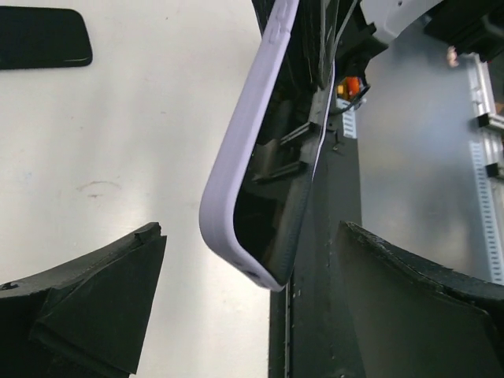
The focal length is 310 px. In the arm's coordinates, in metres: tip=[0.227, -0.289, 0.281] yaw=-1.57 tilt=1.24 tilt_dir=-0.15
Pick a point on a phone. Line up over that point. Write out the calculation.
Phone: at (39, 37)
Going straight down, the gripper lands at: (252, 229)
Error right in the picture ~ -0.187 m
Error up in the picture ~ 0.262 m
Picture right, in the arm's axes = (cos(yaw), sin(yaw)) = (cos(-1.57), sin(-1.57)) = (0.001, -1.000)
Picture up, in the arm's axes = (-sin(yaw), cos(yaw)) = (1.000, 0.001)
Move = error right * picture right + error up * picture up = -0.187 * (0.001, -1.000) + 0.262 * (1.000, 0.001) = (0.262, 0.187) m
Target = tip + move = (0.227, -0.289) + (0.262, 0.187) = (0.489, -0.102) m
Length of the move = sqrt(0.262**2 + 0.187**2) = 0.322 m
Lined up to begin with (within 0.02 m)? 0.322 >= 0.02, so no
